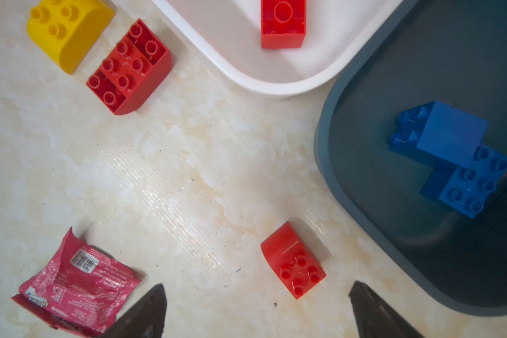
If the image were displayed upside down on a monitor, which of the red lego at x=135, y=67 or the blue brick at x=438, y=135 would a viewer see further down the screen?
(A) the red lego
(B) the blue brick
=> (A)
After rotating the frame by 180°, which direction from the blue brick at x=438, y=135, left or right, would you look to find the red lego at x=135, y=67?
(A) left
(B) right
=> (B)
Facing the same way as the lens, would the red lego at x=135, y=67 be off to your right or left?
(A) left
(B) right
=> (A)
With pixel x increasing to the right, is the blue brick at x=438, y=135's x-coordinate minus the image centre's x negative or positive?
(A) negative
(B) positive
=> (B)
With y measured upward from the image's bottom edge, is the y of the blue brick at x=438, y=135 greater than the y of the red lego at x=135, y=67?
(A) no
(B) yes
=> (A)
